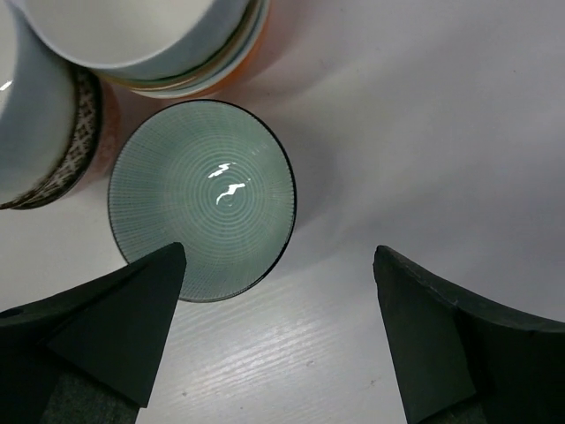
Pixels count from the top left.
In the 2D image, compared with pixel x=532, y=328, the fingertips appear higher.
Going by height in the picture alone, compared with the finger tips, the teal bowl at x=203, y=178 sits higher.
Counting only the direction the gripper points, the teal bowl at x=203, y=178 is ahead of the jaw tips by 8.7 cm.
